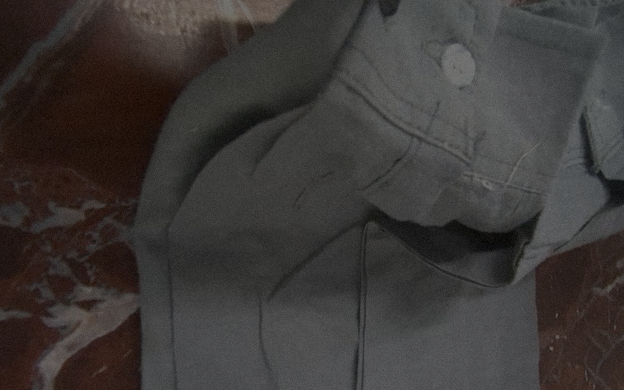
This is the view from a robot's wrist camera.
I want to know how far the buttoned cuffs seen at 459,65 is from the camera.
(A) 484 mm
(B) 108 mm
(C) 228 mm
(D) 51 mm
(B)
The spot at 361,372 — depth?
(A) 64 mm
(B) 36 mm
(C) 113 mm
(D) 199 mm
(D)
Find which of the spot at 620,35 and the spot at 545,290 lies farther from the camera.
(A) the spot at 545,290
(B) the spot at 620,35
(A)
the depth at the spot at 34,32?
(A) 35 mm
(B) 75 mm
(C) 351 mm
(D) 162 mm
(D)
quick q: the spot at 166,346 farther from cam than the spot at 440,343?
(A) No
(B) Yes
(A)
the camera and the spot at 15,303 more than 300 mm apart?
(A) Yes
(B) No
(B)
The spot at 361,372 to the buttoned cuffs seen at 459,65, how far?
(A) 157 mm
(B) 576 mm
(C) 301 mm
(A)
